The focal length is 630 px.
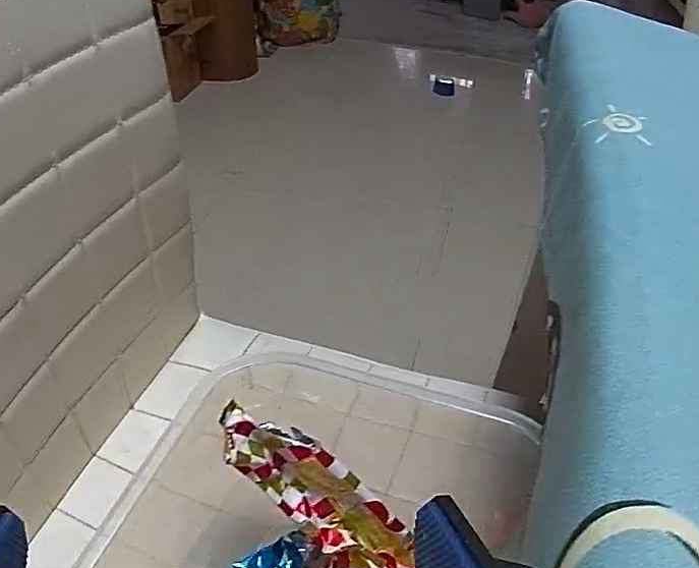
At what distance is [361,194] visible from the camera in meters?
1.636

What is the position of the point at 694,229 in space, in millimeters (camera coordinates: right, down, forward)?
(157, -27, 252)

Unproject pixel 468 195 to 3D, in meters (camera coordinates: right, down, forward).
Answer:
(0.325, -0.237, 1.661)

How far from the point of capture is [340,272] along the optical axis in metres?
1.403

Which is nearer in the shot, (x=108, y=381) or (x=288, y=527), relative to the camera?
(x=288, y=527)

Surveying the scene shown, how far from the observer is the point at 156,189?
47.9 cm

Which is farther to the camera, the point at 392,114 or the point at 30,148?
the point at 392,114

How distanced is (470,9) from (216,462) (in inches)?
119.83

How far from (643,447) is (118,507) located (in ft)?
0.814

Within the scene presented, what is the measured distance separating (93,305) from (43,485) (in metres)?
0.150

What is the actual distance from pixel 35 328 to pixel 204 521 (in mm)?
176

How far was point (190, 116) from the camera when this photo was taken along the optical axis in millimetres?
1975

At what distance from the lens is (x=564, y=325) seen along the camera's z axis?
25.2 centimetres

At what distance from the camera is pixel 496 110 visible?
2.093m

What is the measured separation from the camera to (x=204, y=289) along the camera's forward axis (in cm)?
134.1

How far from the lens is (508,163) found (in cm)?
181.5

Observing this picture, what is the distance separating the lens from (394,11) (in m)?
2.906

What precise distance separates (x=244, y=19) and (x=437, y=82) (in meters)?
0.733

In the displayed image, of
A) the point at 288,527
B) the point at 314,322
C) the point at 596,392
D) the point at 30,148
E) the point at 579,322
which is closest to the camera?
the point at 596,392

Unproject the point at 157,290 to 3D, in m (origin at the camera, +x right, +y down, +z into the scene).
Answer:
(-0.166, 0.005, 0.525)

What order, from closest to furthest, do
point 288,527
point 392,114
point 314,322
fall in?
point 288,527 < point 314,322 < point 392,114

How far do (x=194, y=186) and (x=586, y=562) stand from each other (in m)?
1.613

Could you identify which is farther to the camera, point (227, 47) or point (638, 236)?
point (227, 47)
